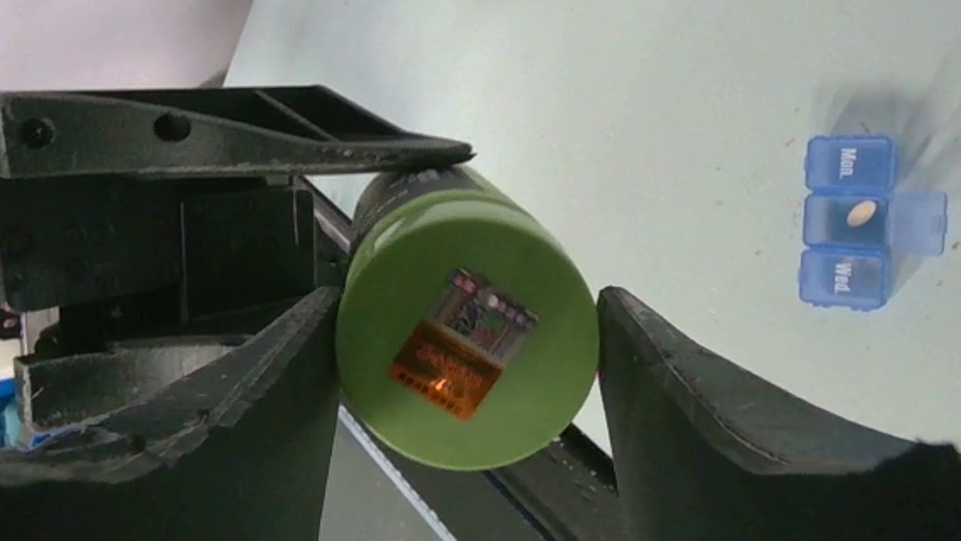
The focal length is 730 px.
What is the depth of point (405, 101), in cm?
57.8
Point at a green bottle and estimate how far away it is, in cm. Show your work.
Pixel: (466, 329)
Edge pixels: (338, 318), (595, 318)
Apparent size = 595 - 338 = 257 px
True size ≈ 4.7 cm
Depth = focal length × true size / apparent size = 730 × 4.7 / 257 = 13.4 cm
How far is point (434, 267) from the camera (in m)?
0.129
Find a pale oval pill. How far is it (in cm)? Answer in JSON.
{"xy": [864, 211], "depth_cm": 36.4}
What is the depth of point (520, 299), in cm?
13.2
